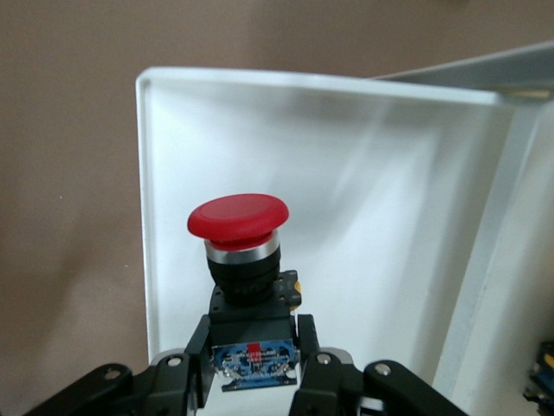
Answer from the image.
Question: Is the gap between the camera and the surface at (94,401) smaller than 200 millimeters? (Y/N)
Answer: Y.

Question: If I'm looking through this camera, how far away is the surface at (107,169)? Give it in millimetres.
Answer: Around 324 millimeters.

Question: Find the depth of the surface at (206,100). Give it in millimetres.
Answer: Around 146 millimeters.

